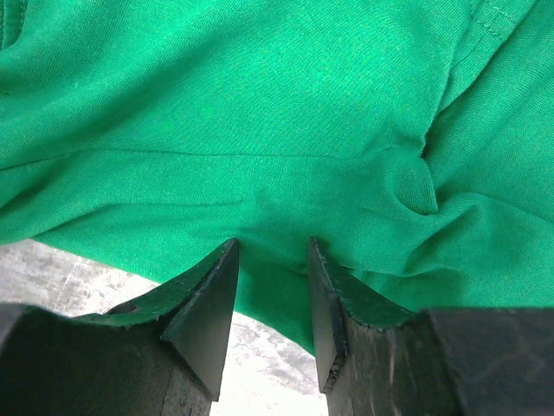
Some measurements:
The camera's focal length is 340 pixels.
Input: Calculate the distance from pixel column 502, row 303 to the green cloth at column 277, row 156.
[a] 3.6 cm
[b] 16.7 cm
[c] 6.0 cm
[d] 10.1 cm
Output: [d]
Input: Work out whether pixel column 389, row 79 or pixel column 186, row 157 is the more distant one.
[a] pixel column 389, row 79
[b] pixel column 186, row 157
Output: [b]
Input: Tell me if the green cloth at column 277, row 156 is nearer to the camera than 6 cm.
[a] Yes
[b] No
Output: [b]
